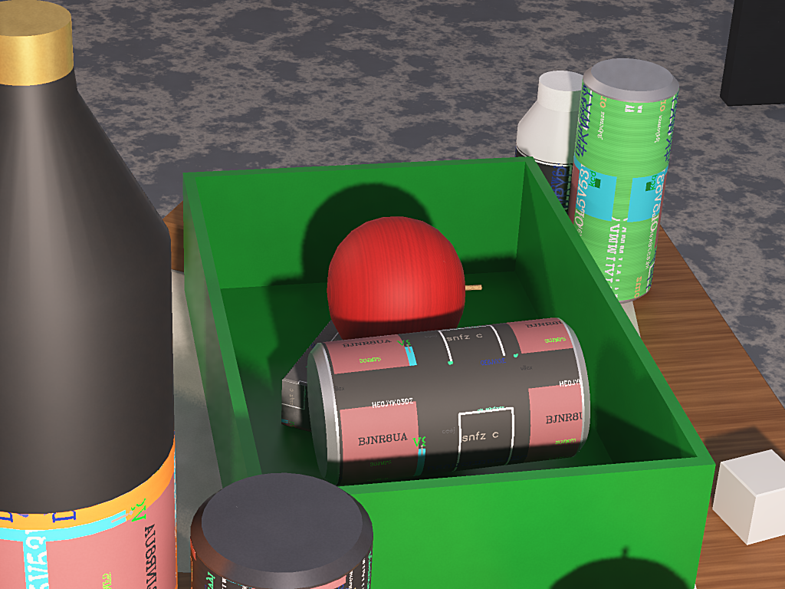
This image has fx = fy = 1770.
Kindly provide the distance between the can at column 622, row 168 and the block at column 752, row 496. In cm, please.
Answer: roughly 23 cm
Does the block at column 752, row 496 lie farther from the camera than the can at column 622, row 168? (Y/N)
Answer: N
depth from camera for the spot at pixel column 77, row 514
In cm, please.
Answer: Close to 58 cm.
